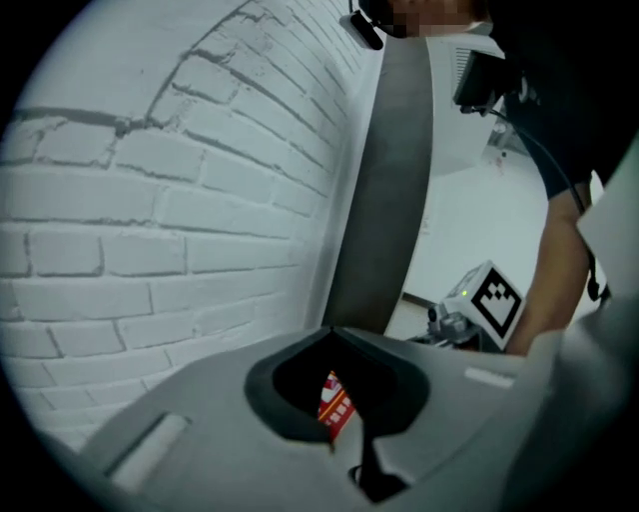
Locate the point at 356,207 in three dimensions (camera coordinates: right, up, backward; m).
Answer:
(0.101, 0.137, -0.414)

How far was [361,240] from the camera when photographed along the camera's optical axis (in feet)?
1.335

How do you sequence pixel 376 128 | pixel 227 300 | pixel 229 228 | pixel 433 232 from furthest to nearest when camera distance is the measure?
pixel 433 232
pixel 376 128
pixel 227 300
pixel 229 228

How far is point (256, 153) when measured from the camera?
0.207 meters

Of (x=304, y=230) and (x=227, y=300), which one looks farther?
(x=304, y=230)

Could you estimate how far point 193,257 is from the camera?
0.179m

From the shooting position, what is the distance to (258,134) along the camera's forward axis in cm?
19.6

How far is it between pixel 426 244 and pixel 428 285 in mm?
698

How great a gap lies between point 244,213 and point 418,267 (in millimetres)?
2798

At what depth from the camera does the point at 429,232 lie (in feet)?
7.452

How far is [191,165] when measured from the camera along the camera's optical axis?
0.463 ft

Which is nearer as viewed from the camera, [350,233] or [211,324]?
[211,324]

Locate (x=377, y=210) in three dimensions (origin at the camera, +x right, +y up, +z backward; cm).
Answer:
(15.1, 12.0, -38.0)

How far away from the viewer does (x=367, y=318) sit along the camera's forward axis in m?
0.394

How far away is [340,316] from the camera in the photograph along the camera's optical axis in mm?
442

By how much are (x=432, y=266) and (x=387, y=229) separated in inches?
98.01

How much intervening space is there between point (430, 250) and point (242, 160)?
2834 millimetres
